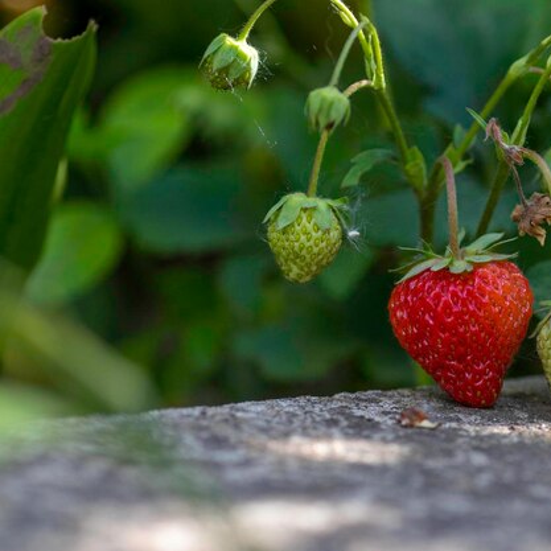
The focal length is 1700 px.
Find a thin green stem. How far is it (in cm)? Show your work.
Location: (515, 142)
Opposite edges: (477, 235), (550, 62)
Apparent size = √((550 − 477)² + (235 − 62)²) = 188 px
True size ≈ 4.2 cm
Distance from the camera = focal length × true size ÷ apparent size = 1700 × 4.2 ÷ 188 = 38.0 cm
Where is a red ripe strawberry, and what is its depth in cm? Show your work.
Location: (464, 321)
Opposite edges: (464, 250), (467, 404)
Apparent size = √((467 − 464)² + (404 − 250)²) = 154 px
True size ≈ 3.3 cm
Distance from the camera = focal length × true size ÷ apparent size = 1700 × 3.3 ÷ 154 = 36.4 cm
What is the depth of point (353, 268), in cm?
46.7
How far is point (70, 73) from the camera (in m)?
0.425
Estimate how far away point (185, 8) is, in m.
0.613
